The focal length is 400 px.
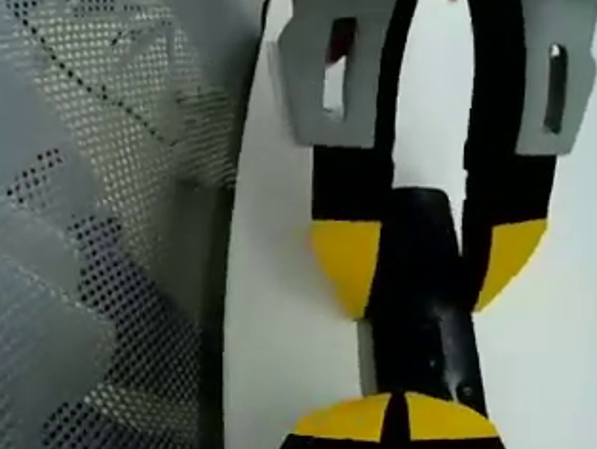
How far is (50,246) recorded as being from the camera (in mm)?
135

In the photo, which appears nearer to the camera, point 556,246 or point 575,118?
point 575,118

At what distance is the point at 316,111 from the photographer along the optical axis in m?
0.10

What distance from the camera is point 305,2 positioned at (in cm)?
8.7

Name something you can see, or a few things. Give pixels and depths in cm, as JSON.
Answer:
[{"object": "remote", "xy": [426, 322], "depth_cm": 13.9}]

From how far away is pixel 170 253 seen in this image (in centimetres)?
18.4

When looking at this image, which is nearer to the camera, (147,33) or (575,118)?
(575,118)

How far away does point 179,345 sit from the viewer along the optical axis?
0.570ft

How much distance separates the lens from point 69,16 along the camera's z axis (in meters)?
0.14

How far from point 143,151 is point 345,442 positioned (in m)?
0.15

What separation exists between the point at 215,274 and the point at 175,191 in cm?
4.5

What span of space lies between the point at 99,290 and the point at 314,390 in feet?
0.31

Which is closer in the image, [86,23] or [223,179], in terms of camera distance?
[86,23]

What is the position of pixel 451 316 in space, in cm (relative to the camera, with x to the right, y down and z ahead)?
(5.6, 3.6, 14.0)

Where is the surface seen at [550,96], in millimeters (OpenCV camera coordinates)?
(76, -40, 100)

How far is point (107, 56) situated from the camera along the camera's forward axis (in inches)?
6.34

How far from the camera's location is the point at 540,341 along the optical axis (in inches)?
5.61

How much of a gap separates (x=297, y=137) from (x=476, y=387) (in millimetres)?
108
